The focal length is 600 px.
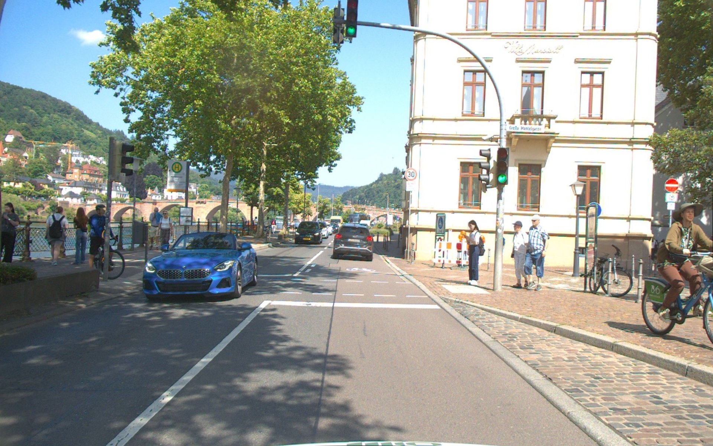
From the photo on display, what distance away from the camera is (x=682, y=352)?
6.66m

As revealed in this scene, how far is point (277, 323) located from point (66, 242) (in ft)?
36.1

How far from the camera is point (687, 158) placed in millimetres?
12374

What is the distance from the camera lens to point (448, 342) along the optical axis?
7.85 metres

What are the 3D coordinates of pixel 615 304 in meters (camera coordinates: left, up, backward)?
(-4.91, -1.56, -11.62)

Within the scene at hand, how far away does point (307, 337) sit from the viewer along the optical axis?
8.18m

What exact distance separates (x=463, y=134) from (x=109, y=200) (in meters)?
18.0

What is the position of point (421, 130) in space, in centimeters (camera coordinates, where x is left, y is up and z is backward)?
(-280, 401, -2849)

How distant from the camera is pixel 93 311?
10.6m

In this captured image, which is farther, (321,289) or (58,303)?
(321,289)

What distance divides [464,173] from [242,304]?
62.4 feet

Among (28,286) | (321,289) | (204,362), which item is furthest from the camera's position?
(321,289)

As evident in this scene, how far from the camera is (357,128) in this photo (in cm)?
3283

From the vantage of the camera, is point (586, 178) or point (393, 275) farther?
point (586, 178)

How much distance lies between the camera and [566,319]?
9198 millimetres

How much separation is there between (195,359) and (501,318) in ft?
17.2

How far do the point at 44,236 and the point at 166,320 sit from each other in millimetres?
11782

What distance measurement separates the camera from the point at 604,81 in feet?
90.7

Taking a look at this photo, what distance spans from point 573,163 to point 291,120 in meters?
14.9

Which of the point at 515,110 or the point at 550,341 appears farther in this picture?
the point at 515,110

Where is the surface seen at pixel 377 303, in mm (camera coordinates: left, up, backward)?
(-289, -1562, -11754)

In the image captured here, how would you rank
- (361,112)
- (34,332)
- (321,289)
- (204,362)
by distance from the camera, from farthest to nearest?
1. (361,112)
2. (321,289)
3. (34,332)
4. (204,362)

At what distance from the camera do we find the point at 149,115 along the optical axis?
32.9 meters
